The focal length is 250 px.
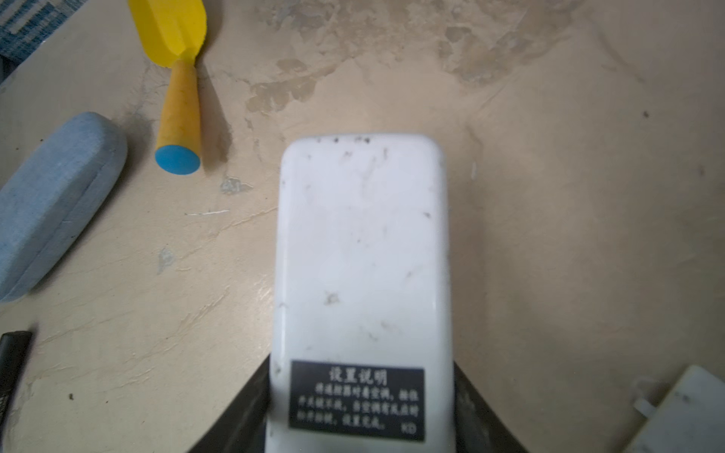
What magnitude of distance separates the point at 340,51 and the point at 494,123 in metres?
0.118

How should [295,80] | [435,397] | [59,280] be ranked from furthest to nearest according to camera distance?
1. [59,280]
2. [295,80]
3. [435,397]

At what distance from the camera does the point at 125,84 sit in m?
0.251

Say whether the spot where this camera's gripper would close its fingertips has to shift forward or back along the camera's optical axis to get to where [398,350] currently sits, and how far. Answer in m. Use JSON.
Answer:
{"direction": "back", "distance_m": 0.025}

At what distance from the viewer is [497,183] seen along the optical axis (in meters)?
0.134

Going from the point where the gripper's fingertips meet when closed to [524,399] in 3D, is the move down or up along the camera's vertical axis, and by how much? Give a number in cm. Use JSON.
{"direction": "down", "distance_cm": 2.1}

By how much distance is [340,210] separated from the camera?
7.7cm

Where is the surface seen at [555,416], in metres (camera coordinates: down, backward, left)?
(0.076, -0.107, -0.082)

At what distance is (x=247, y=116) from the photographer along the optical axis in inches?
7.68

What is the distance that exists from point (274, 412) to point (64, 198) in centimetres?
23.6

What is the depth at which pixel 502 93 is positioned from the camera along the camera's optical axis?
14.5cm

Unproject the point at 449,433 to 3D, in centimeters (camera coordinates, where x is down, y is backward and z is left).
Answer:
(5.0, -6.5, -2.4)

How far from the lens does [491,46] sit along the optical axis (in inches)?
6.03

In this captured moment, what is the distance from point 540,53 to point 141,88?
0.326 m

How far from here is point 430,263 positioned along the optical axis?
73 millimetres

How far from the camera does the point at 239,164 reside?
186mm

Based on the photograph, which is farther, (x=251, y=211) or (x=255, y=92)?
(x=255, y=92)

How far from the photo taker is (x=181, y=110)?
0.180 metres

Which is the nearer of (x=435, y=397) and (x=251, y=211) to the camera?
(x=435, y=397)

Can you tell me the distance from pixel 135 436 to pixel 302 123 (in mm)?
215

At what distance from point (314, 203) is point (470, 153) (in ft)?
0.340

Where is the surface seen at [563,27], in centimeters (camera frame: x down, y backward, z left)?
(-10.3, -14.4, -11.6)

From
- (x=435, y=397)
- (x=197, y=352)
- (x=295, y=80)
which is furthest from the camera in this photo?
(x=295, y=80)

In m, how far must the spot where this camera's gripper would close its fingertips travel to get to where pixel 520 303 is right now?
0.082

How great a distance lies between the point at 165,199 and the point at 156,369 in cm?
11.3

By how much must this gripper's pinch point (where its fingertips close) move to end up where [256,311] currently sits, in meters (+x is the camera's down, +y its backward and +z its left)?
(0.000, -0.061, 0.061)

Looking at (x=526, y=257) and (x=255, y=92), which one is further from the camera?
(x=255, y=92)
